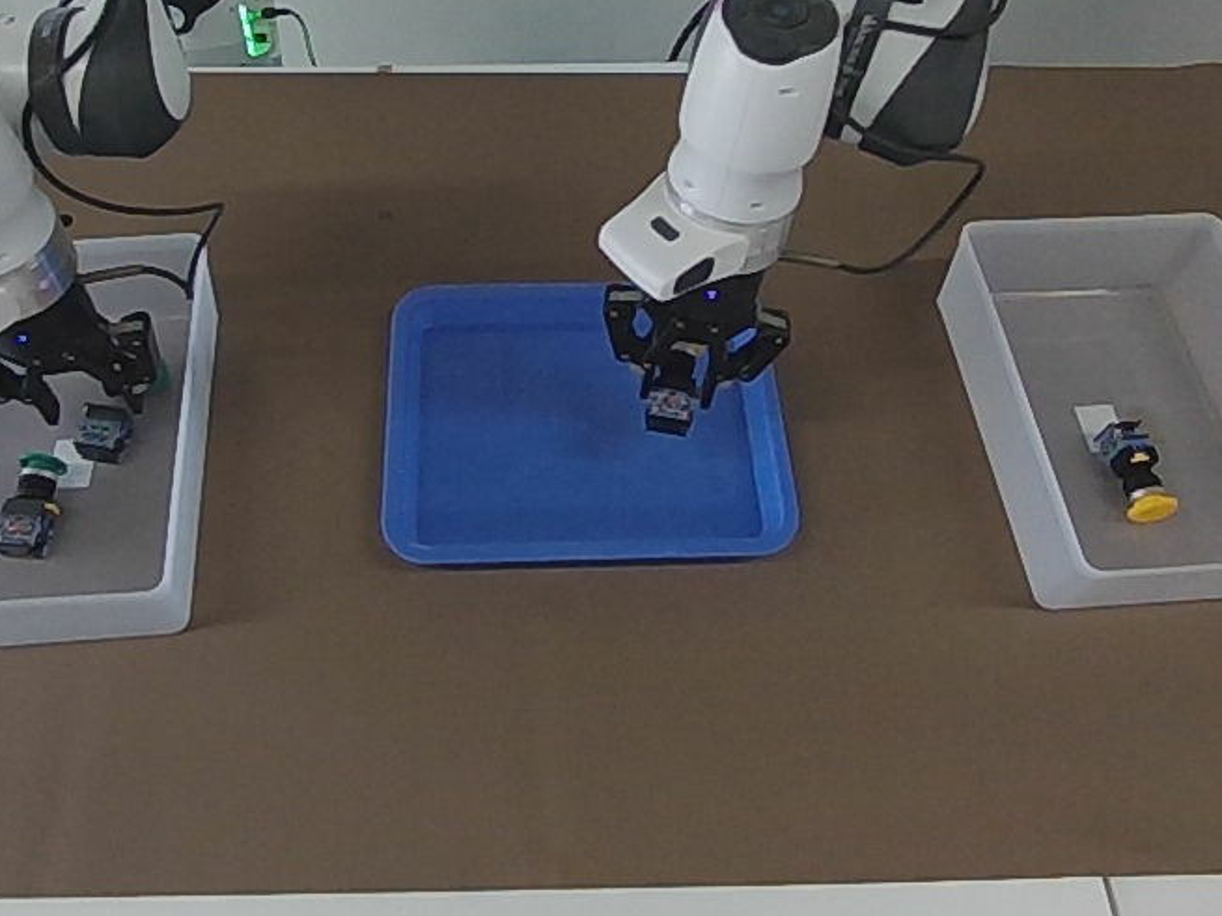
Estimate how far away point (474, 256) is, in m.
1.098
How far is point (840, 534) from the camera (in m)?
0.936
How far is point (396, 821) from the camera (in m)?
0.801
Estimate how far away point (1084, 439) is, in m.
0.985
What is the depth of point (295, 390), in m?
1.005
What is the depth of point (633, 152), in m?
1.181
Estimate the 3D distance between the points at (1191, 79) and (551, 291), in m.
0.766
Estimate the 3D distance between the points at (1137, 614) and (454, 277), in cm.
64.0
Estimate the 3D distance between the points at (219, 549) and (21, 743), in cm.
19.1
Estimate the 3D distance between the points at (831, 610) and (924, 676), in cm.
8.1
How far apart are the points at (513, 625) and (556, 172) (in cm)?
47.2
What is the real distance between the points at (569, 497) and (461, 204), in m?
0.335
